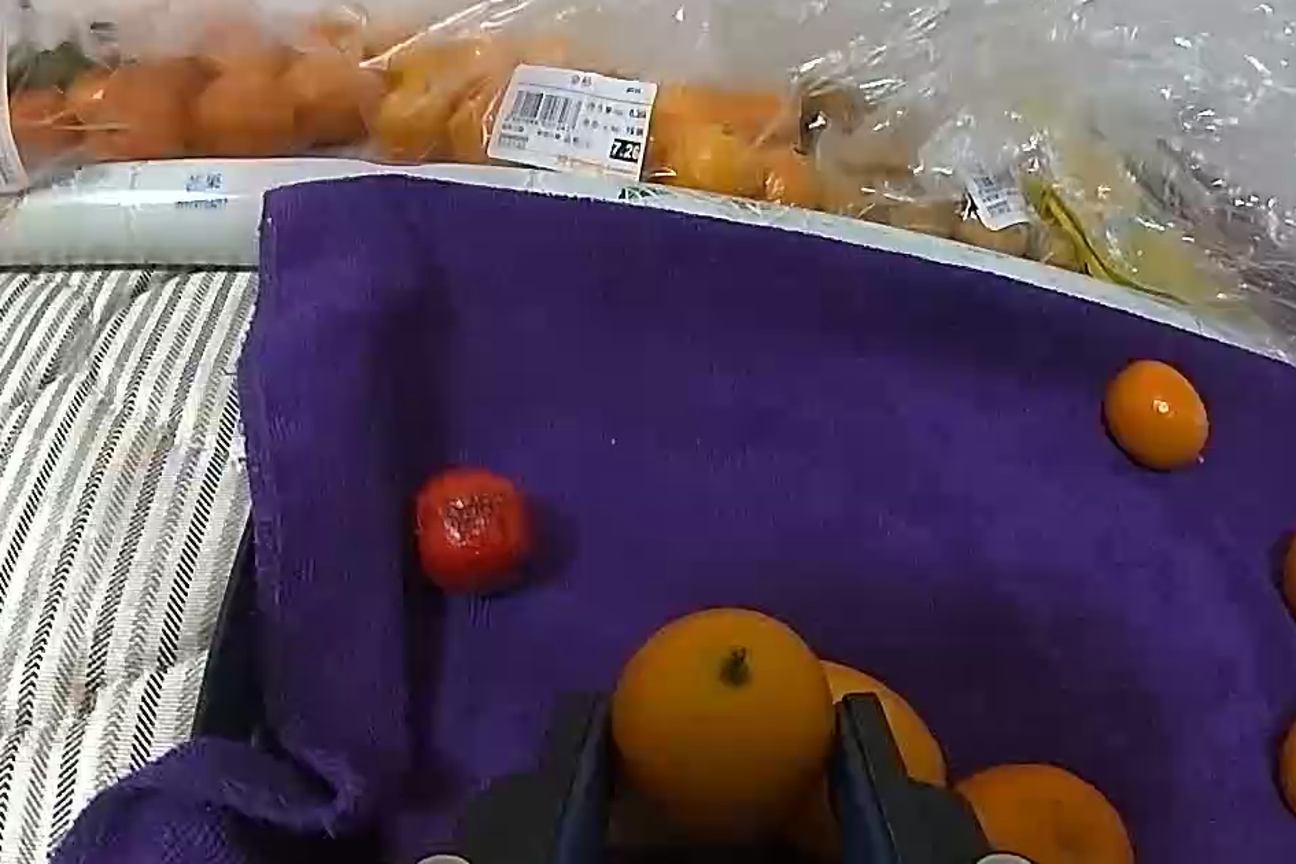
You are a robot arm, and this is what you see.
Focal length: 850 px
Counting sideways only, which of the orange at pixel (720,711) or the red fruit at pixel (469,524) sits farther from the right side of the frame?
the red fruit
Which is nearer to bumping into the bottom border of the picture: the red fruit at pixel (469,524) or the orange at pixel (720,711)?
the orange
Which way, right or left, would the orange at pixel (720,711) travel in the picture if someone kicked it straight away from the red fruit at pixel (469,524)?
right
If they were exactly equal in size, which would fill less of the frame: the orange at pixel (720,711) or the red fruit at pixel (469,524)?
the red fruit
After exchanging the positions of the red fruit at pixel (469,524) and the orange at pixel (720,711), would the camera see the orange at pixel (720,711) as the nearer of the two?
no
